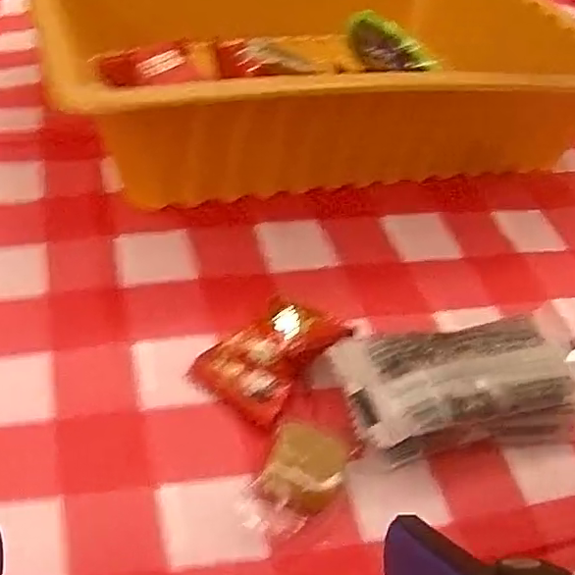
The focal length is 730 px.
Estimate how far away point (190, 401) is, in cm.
23.1
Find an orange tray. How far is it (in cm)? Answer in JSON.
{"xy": [312, 139], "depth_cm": 27.5}
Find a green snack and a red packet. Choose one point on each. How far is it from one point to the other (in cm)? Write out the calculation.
Green snack: pixel (386, 43), depth ≈ 35.0 cm
Red packet: pixel (264, 354), depth ≈ 22.5 cm
Offset across the image ≈ 17.9 cm
Depth offset = 35.0 - 22.5 = 12.5 cm
Straight-line distance = √(offset across the image² + depth offset²) = √(17.9² + 12.5²) = 21.8 cm
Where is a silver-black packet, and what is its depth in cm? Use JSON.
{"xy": [468, 384], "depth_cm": 20.8}
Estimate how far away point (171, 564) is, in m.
0.191
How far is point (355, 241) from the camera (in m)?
0.287
